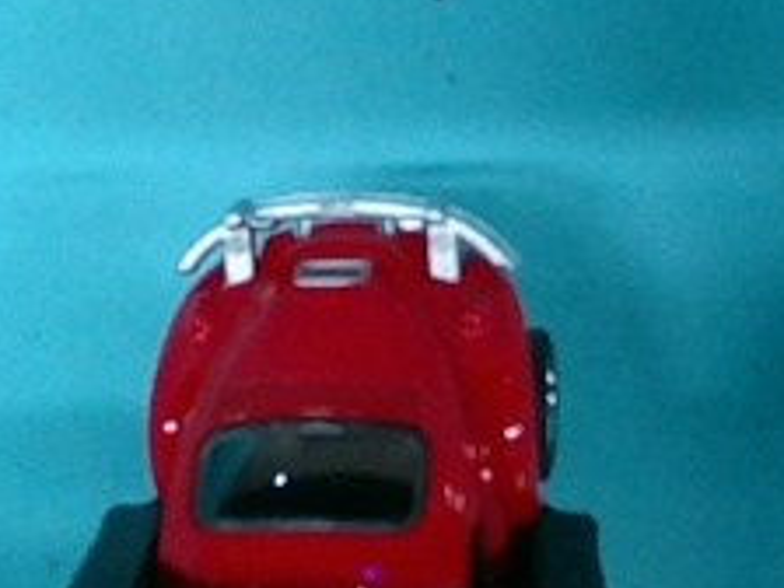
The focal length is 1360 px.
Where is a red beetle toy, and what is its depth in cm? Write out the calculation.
Pixel: (337, 446)
Edges: (159, 565), (509, 565)
Span in the image = 509 − 159 = 350 px
True span ≈ 3.5 cm
Depth = focal length × true span / span in the image = 1360 × 3.5 / 350 = 13.6 cm
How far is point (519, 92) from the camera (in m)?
0.199
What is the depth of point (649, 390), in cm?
20.9
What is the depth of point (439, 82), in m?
0.199
